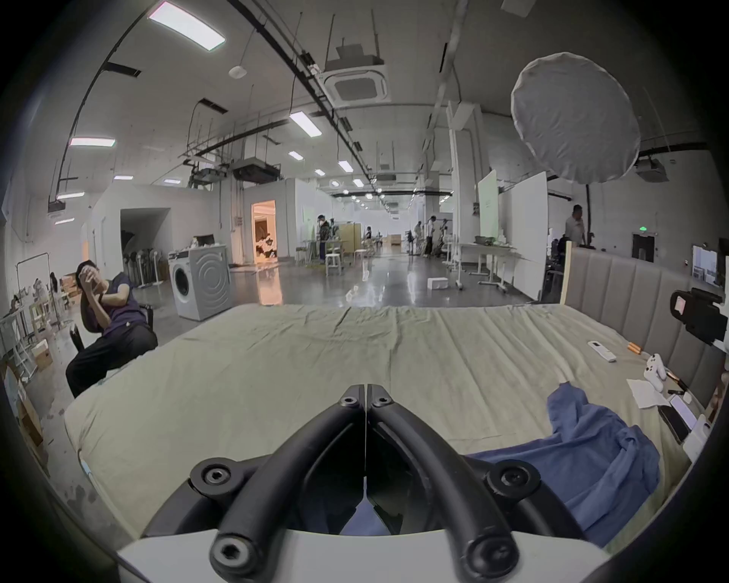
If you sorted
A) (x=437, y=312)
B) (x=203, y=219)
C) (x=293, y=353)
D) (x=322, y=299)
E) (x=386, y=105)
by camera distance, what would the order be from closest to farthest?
(x=293, y=353) < (x=437, y=312) < (x=322, y=299) < (x=386, y=105) < (x=203, y=219)

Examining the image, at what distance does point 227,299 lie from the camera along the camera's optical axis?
2423 millimetres

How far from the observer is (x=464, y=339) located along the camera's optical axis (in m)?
0.701

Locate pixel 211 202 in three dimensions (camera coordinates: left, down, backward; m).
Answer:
(5.419, -3.198, -5.984)

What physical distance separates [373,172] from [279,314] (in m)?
7.907

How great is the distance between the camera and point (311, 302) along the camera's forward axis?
2943 mm

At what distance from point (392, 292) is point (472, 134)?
548.3 centimetres

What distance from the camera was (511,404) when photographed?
37.0 centimetres

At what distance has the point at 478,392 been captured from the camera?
431mm

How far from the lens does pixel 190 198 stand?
5.105 metres

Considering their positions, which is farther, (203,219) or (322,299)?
(203,219)

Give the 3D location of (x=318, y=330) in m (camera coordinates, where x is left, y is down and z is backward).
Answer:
(0.180, 0.150, -0.820)

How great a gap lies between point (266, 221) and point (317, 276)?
156.66 inches

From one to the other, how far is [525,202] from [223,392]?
380.3 cm

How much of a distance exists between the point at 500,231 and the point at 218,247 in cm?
442.5

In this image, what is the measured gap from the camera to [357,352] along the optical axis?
65.1 cm

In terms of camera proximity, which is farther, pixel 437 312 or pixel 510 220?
pixel 510 220

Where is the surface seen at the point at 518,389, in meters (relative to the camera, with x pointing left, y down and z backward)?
(-0.379, 0.242, -0.412)

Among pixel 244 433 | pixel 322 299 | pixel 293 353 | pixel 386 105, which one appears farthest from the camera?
pixel 386 105

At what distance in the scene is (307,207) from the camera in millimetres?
7191

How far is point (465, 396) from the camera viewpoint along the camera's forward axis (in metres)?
0.427

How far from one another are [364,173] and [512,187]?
558.8cm
